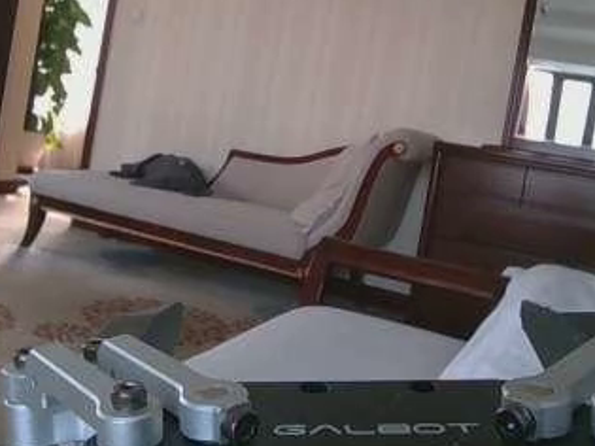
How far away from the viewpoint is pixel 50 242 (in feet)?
13.046

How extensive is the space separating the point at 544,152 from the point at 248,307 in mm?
1562

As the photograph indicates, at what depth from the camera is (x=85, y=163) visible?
14.703ft

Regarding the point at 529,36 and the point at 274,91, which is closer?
the point at 529,36

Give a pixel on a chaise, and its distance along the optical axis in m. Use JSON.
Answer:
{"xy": [216, 212], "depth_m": 3.413}

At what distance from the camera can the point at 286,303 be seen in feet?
11.410

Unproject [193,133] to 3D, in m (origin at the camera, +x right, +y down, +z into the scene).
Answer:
(-0.584, -0.511, 4.205)

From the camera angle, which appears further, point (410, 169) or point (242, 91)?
point (242, 91)

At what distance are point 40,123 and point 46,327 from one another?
3.145 metres

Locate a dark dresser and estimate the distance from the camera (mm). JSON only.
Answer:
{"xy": [567, 233], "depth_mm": 3067}

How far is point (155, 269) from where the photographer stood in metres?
3.775

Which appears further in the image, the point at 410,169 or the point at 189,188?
the point at 189,188

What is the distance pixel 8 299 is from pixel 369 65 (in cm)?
205.6

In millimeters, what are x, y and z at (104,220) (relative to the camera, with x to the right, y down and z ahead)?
(-914, -18, 3587)

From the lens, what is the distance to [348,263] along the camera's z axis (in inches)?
71.07

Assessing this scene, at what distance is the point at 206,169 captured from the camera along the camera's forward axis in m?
4.181

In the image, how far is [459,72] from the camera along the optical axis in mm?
3648

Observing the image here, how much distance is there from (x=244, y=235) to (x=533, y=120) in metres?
1.472

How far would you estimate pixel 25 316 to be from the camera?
273.5 cm
